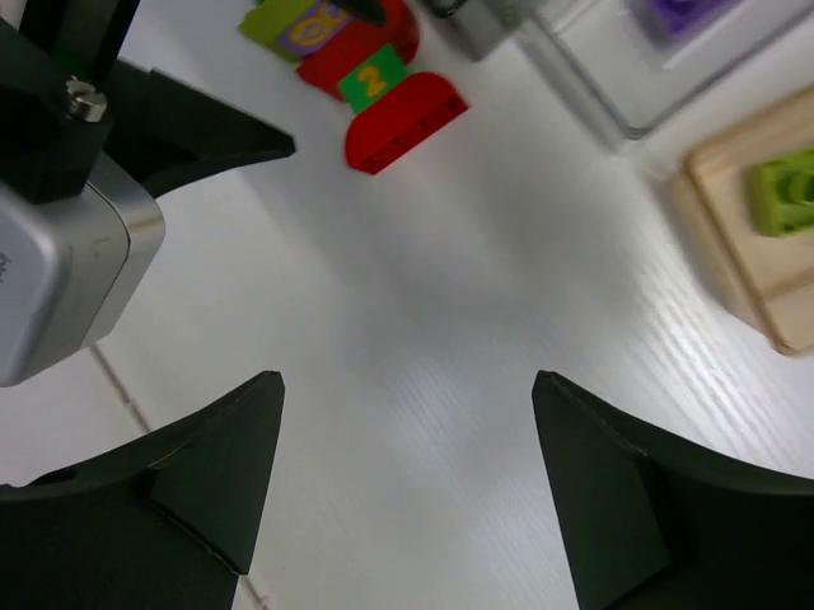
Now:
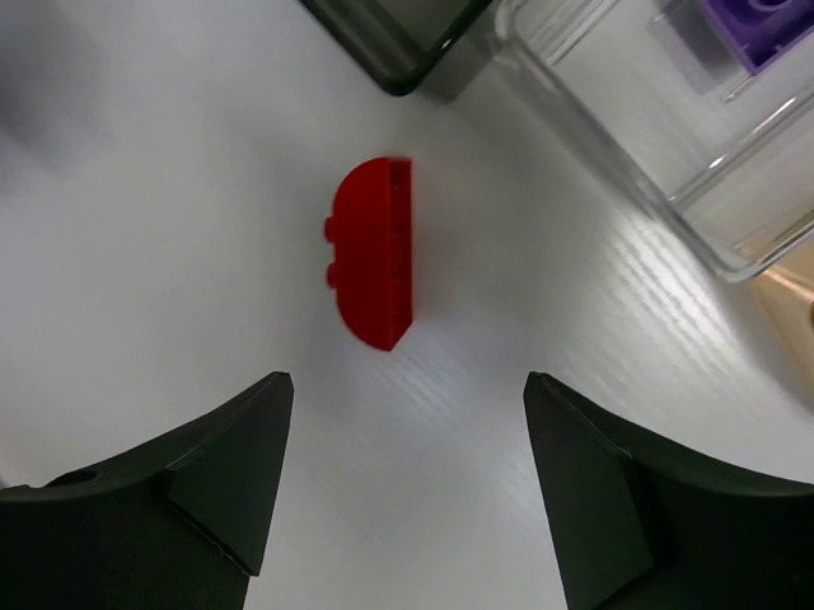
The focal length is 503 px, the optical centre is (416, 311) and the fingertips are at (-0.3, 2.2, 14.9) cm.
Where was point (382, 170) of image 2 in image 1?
[431, 86]
